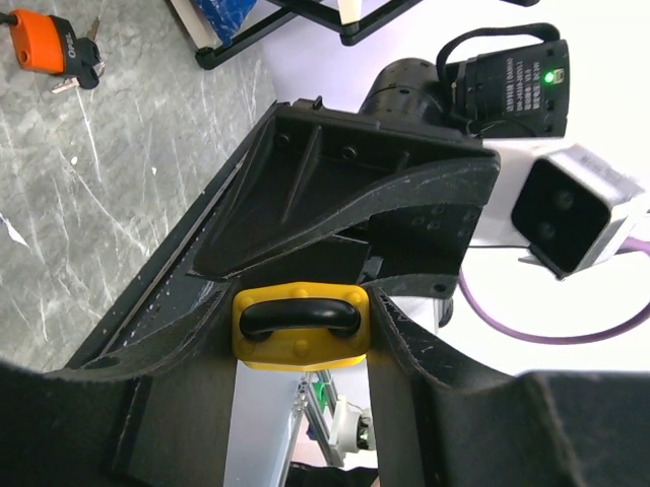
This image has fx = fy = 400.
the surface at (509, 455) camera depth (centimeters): 4
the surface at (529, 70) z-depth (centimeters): 21
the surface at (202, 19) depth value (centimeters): 49
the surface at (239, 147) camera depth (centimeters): 67
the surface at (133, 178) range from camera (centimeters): 43
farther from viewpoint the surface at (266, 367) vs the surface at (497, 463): surface at (266, 367)
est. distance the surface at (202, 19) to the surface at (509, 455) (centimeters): 57
